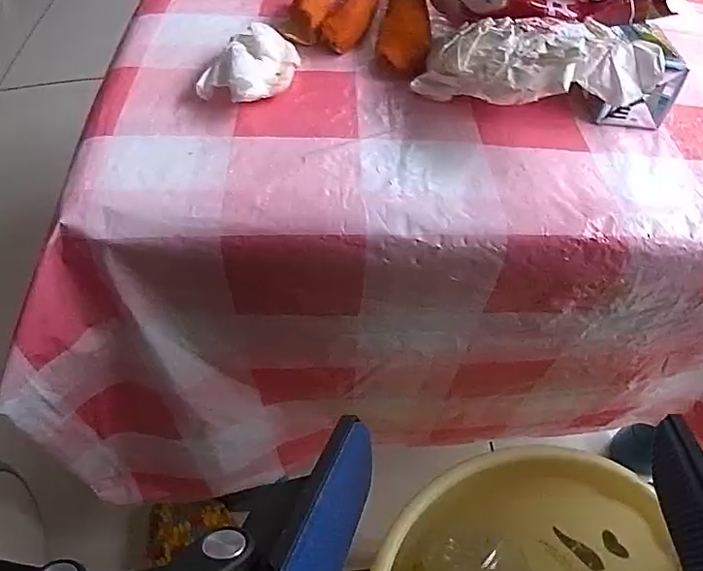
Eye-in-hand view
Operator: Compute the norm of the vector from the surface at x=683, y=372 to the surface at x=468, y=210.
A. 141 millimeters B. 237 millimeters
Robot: B.
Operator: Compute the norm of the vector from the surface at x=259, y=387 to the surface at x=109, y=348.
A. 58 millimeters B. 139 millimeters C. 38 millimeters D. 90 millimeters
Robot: D.
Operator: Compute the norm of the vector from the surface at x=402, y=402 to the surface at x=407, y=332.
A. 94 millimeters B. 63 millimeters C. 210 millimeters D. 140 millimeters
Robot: A.
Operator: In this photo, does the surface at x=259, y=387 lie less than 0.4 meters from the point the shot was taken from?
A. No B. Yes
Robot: B.
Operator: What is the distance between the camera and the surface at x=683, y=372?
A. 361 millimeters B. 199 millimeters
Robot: A.
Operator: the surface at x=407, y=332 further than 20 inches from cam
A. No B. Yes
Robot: A.
